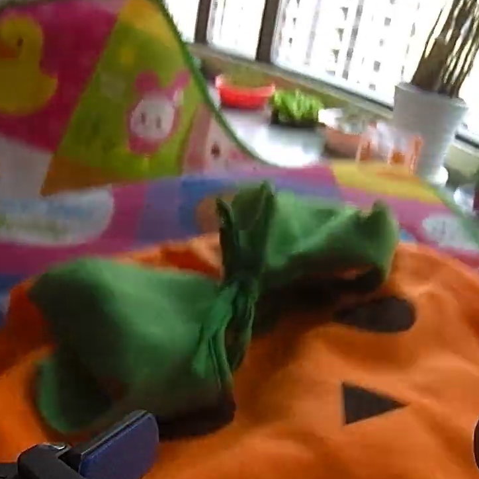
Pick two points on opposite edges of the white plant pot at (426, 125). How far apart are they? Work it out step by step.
Real size ≈ 25.5 cm
Edge pixels: (391, 119), (452, 142)
Apparent size = √((452 - 391)² + (142 - 119)²) = 65 px
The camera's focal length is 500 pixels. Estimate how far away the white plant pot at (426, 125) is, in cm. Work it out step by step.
Depth = focal length · real size / apparent size = 500 · 25.5 / 65 = 196.2 cm
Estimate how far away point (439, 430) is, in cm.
23.0
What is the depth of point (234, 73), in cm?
278.8
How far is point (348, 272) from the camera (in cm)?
31.4
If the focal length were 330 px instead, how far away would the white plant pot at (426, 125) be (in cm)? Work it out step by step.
Depth = focal length · real size / apparent size = 330 · 25.5 / 65 = 129.5 cm
